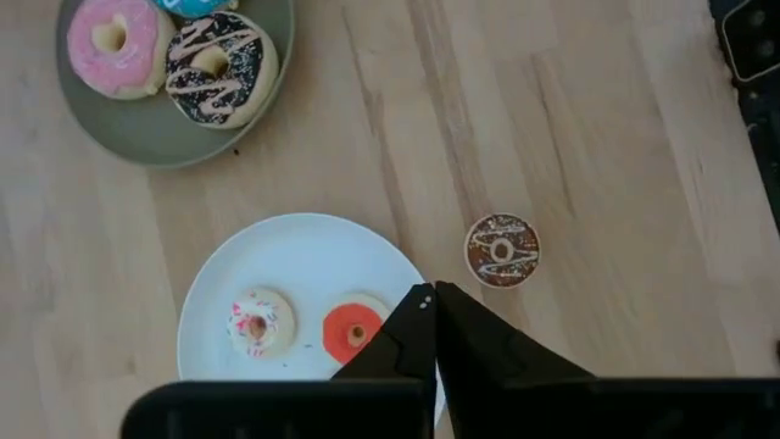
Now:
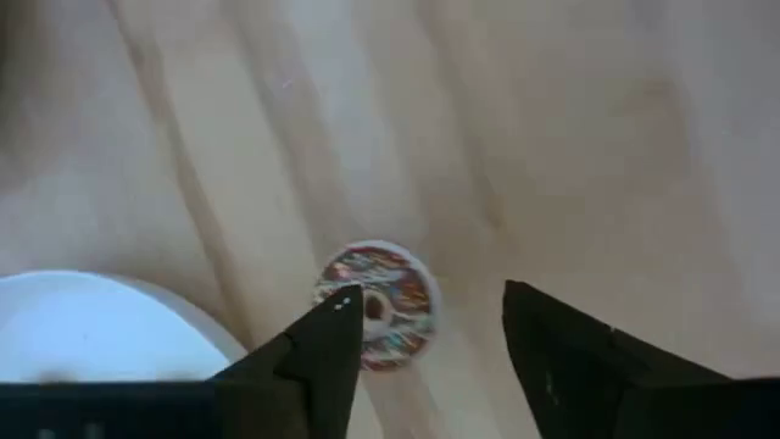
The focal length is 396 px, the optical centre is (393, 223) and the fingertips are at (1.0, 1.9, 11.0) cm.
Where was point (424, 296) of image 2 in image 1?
[534, 241]
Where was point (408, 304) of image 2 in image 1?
[527, 245]
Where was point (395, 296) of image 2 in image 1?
[520, 240]
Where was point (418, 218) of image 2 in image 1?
[530, 203]
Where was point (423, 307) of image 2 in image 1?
[535, 247]
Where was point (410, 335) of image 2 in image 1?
[526, 263]
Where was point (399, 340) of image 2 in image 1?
[520, 266]
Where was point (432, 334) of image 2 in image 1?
[536, 264]
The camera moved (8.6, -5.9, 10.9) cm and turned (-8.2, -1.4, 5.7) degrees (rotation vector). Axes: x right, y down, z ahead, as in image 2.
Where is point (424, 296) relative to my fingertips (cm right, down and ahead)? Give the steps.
Same point in image 1: (534, 241)
Lens distortion: small
Corrected for the turn = (534, 241) rotated by (8.2, 1.4, -5.7) degrees = (544, 169)
Shift in y = 169 - 296 = -127 px
Pixels from centre = 169 - 223 = -54 px
Depth = (focal length * move down - pixels from centre * move ahead) / shift = (396 * (-5.9) - (-54) * 10.9) / (-127) = (-2336.4 - (-588.6)) / (-127) = -1747.8 / (-127) = 13.8 cm
Right of the camera = (x - centre x) * depth / focal length = (424 - 393) * 13.8 / 396 = 1.1 cm
Down from the camera = (y - centre y) * depth / focal length = (296 - 223) * 13.8 / 396 = 2.5 cm
From the fingertips = (right, down, depth) - fingertips = (1.1, 2.5, 13.8) - (1.0, 1.9, 11.0) = (0.1, 0.6, 2.8) cm
Would closing now pinch that exact spot? no
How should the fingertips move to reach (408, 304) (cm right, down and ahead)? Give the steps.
Same point in image 1: (527, 245)
Lens distortion: small
Corrected for the turn = (527, 245) rotated by (8.2, 1.4, -5.7) degrees = (537, 174)
Shift in y = 174 - 304 = -130 px
Pixels from centre = 174 - 223 = -49 px
Depth = (focal length * move down - pixels from centre * move ahead) / shift = (396 * (-5.9) - (-49) * 10.9) / (-130) = (-2336.4 - (-534.1)) / (-130) = -1802.3 / (-130) = 13.9 cm
Right of the camera = (x - centre x) * depth / focal length = (408 - 393) * 13.9 / 396 = 0.5 cm
Down from the camera = (y - centre y) * depth / focal length = (304 - 223) * 13.9 / 396 = 2.8 cm
From the fingertips = (right, down, depth) - fingertips = (0.5, 2.8, 13.9) - (1.0, 1.9, 11.0) = (-0.5, 0.9, 2.9) cm
Would closing now pinch that exact spot? no
